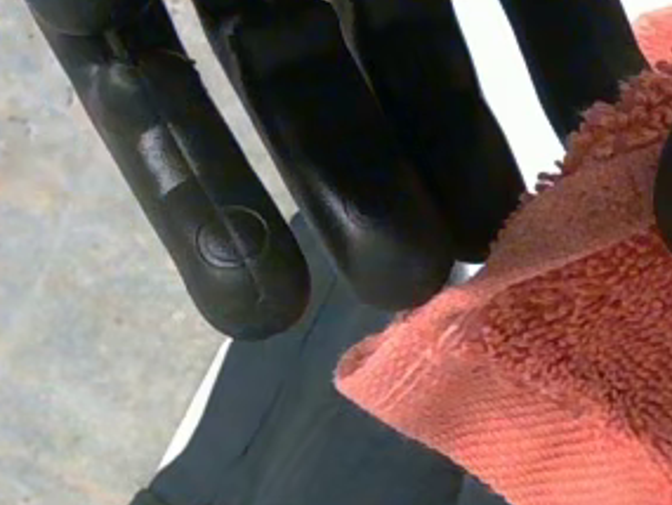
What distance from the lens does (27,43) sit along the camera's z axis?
1.898ft

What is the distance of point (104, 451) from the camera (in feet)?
2.100

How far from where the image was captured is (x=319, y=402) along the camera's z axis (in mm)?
280

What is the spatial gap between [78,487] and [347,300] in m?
0.395

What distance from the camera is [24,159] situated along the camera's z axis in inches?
23.30

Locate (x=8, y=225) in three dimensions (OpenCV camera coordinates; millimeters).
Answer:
(-194, -15, 597)

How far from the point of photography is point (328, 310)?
0.323 meters

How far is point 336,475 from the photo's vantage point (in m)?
0.249

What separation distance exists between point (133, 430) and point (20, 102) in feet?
0.720

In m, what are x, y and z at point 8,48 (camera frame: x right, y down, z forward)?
(-0.185, -0.116, 0.577)

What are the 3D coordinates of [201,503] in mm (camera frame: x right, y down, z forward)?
(-44, 83, 312)

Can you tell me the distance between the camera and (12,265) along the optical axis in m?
0.602

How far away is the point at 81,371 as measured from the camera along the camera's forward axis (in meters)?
0.626

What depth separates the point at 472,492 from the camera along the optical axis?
21.5 cm

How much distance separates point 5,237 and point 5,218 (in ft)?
0.038
